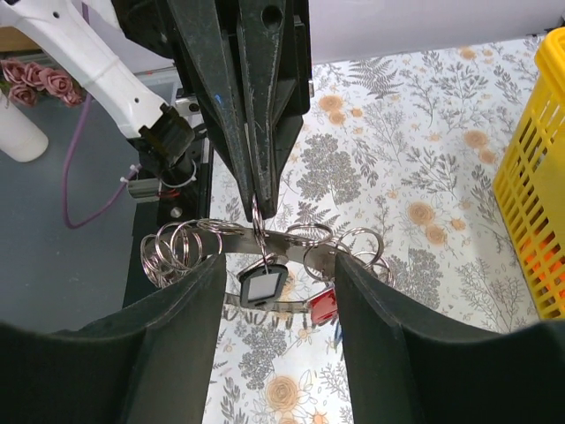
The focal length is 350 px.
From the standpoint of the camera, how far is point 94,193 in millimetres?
633

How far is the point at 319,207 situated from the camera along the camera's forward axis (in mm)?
561

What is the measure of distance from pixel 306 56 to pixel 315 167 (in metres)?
0.424

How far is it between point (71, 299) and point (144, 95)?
331mm

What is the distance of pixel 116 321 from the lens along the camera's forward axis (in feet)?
0.247

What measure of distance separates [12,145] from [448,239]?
2.587ft

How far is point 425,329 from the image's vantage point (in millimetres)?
70

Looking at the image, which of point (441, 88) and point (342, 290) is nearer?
point (342, 290)

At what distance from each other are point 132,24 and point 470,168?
52.0cm

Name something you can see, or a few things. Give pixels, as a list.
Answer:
- keyring (296, 241)
- red-headed key (324, 305)
- black-headed key (262, 286)

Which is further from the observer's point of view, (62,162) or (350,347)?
(62,162)

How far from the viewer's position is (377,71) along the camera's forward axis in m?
0.699

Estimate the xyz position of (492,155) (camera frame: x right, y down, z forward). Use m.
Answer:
(0.348, -0.101, 0.571)

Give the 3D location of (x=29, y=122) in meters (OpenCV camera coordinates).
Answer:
(-0.494, -0.182, 0.669)

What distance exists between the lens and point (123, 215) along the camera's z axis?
60.0cm

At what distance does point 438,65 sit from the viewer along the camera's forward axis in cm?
68.9

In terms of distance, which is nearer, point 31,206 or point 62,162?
point 31,206

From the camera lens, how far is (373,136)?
618 mm
